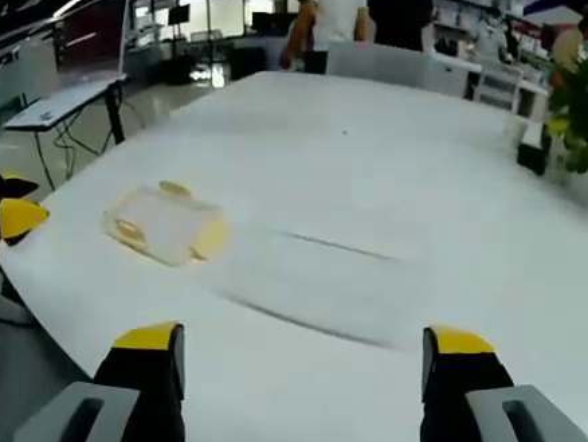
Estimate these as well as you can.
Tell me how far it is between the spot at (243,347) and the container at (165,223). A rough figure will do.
about 0.21 metres
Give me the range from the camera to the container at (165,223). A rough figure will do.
about 0.36 metres
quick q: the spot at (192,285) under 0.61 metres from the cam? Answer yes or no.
yes
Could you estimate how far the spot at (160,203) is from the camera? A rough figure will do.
about 0.39 metres
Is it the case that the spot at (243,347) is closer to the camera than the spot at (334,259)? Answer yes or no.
yes
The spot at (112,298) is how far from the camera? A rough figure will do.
about 0.26 metres
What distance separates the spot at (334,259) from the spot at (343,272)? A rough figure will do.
about 0.02 metres
